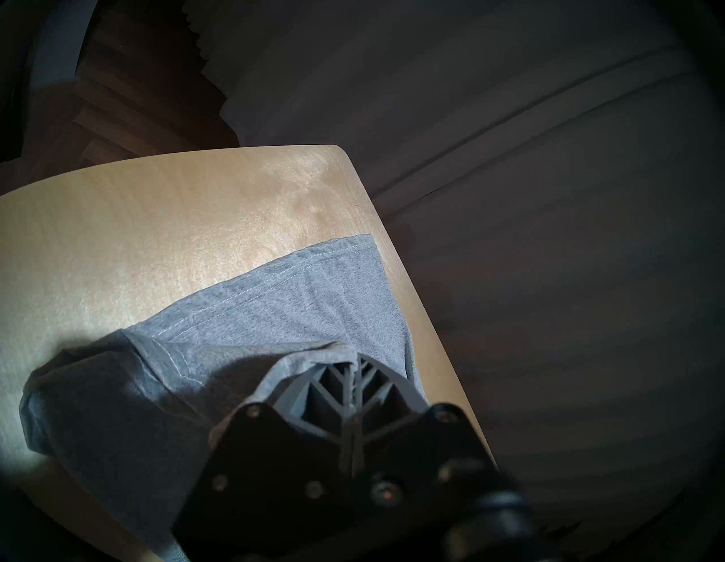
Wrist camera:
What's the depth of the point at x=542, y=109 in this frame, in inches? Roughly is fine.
23 inches from the camera.
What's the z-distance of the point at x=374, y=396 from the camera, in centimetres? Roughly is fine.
I'd estimate 10 centimetres.
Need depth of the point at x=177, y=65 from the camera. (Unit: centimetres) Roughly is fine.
Roughly 102 centimetres.
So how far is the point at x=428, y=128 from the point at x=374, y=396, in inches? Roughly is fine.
About 33 inches, straight-line.
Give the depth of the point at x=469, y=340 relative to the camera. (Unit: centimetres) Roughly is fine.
I'd estimate 94 centimetres.
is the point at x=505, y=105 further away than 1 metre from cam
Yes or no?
No
